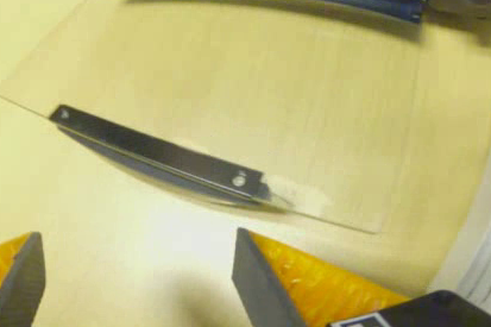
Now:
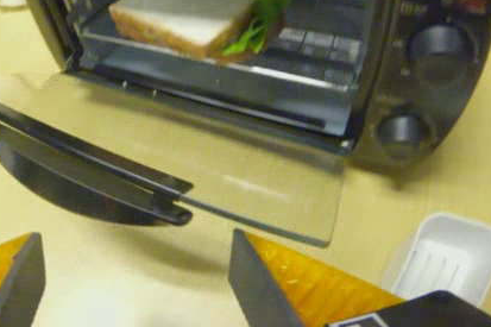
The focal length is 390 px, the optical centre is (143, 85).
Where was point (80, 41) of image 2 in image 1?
out of view
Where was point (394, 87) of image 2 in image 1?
out of view
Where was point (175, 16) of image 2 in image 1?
out of view
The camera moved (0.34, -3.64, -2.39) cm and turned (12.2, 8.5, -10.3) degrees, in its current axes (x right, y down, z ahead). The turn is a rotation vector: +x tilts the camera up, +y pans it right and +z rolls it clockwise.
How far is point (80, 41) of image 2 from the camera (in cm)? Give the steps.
Same point in image 1: out of view, so can't triangulate
Depth by eye ≈ 35.8 cm
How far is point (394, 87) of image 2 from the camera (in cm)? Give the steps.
Same point in image 1: out of view, so can't triangulate
Depth by eye ≈ 19.5 cm
